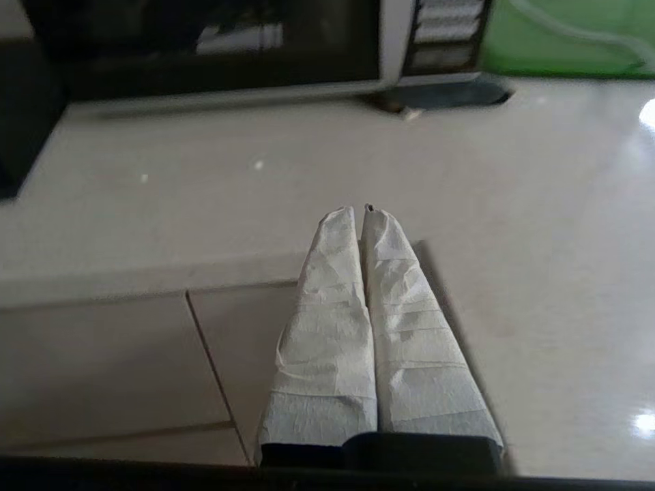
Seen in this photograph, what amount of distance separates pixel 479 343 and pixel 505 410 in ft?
0.17

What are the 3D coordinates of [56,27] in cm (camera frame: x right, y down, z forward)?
(-26.9, -21.7, 42.6)

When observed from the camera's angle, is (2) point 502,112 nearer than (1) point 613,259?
No

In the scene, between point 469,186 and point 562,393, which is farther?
point 469,186

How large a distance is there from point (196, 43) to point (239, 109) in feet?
0.31

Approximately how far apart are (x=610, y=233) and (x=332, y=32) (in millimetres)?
339

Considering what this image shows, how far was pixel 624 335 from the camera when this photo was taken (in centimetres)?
32.8

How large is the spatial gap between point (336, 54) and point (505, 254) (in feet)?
0.93

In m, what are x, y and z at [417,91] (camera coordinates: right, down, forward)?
(0.110, -0.187, 0.536)

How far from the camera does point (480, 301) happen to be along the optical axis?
1.145ft

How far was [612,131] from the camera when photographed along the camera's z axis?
0.51 meters

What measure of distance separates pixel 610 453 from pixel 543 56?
0.53m

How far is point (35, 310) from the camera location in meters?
0.38

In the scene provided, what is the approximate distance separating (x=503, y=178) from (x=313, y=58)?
0.24 metres

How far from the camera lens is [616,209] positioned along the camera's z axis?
0.42 m

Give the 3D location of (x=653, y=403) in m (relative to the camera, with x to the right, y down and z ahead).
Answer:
(0.212, 0.103, 0.289)

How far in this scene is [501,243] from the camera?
389 millimetres

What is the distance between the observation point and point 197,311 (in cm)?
40.7

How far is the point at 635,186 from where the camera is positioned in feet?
1.46

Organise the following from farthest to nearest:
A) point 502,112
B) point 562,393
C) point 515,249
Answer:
point 502,112 → point 515,249 → point 562,393

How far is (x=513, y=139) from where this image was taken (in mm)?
493

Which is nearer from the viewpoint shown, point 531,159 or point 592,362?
point 592,362

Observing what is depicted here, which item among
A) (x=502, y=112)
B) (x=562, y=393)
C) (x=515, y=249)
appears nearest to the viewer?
(x=562, y=393)
